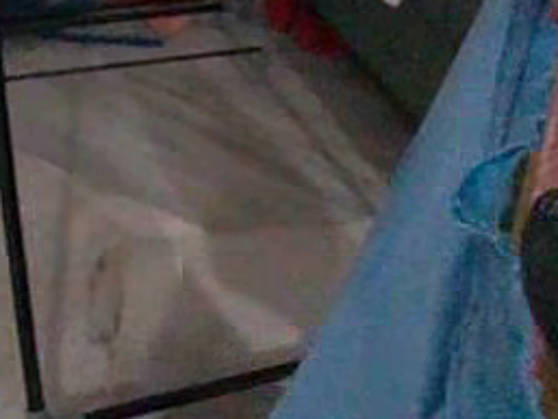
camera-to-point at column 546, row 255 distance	10.4 cm.
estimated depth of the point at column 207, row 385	93.8 cm.
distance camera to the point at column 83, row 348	97.4 cm.
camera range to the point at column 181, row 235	112.3 cm.
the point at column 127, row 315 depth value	101.6 cm.
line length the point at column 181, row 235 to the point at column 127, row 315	14.8 cm.
